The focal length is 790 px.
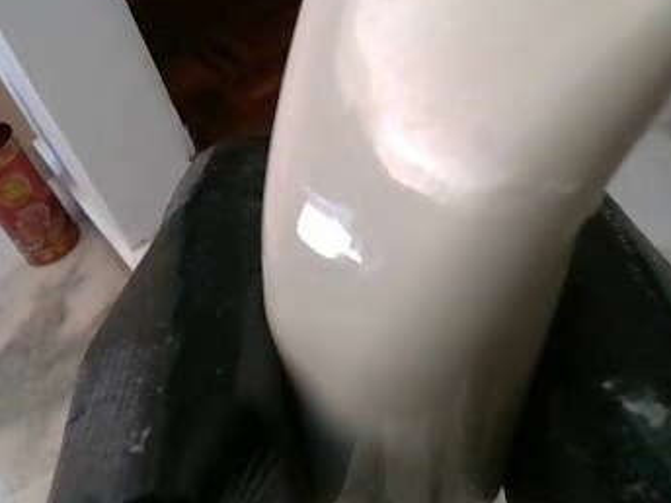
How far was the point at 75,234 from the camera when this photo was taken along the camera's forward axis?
1.28 meters

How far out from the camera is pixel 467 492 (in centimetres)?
7.3

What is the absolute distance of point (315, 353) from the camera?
6.2 cm

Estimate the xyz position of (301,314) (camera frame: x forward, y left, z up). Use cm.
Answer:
(6.1, 0.3, -0.5)

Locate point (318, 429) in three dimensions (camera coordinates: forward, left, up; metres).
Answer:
(0.065, 0.001, -0.014)

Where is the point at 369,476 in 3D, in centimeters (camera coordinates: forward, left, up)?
(6.7, -0.3, -1.8)

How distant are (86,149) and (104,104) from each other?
6.1 centimetres

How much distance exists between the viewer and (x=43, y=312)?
3.943 feet

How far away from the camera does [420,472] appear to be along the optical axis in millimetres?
67

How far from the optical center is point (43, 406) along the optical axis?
1079 millimetres

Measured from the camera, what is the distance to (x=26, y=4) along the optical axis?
0.84 meters

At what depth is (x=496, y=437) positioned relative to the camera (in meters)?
0.07

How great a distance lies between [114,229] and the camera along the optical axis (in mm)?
1078
